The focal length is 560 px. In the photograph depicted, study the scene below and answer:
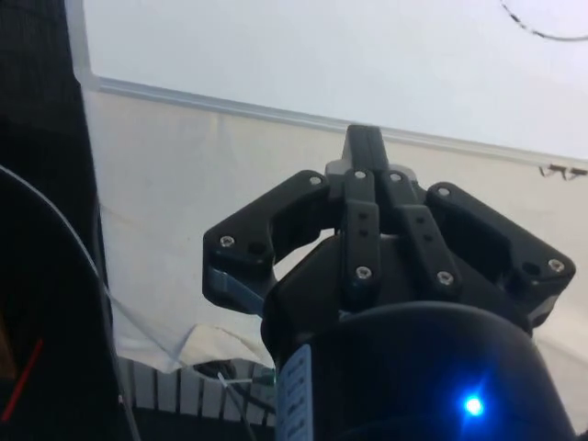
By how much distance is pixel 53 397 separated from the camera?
3.538ft

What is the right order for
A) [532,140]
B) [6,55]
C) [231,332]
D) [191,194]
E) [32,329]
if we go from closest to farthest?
[532,140], [191,194], [231,332], [32,329], [6,55]

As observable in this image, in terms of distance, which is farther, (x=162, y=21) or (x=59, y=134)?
(x=59, y=134)

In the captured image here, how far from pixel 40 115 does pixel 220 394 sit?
92.3 cm

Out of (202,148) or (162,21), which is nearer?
(162,21)

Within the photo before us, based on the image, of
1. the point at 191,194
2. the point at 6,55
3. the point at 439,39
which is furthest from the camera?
the point at 6,55

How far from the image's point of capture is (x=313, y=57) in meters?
0.55

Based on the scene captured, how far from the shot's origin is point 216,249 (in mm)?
151

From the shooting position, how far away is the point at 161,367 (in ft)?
3.10

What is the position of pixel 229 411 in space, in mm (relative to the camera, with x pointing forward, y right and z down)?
(1056, -125, 340)

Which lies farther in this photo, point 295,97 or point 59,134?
point 59,134

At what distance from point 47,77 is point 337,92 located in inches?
42.84

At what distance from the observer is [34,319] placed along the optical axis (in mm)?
1192

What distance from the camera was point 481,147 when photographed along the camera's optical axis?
23.92 inches

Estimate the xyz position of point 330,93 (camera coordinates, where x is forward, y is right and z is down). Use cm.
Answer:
(57.3, 3.5, -14.0)

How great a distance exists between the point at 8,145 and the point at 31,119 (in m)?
0.12

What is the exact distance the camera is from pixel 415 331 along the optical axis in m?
0.11

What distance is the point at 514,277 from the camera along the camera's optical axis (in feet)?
0.50

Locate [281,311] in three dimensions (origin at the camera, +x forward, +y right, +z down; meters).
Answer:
(0.133, -0.003, 0.019)

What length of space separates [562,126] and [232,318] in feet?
1.70

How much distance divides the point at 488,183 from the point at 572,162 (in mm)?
88

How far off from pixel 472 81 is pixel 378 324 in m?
0.50

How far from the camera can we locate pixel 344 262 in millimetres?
139
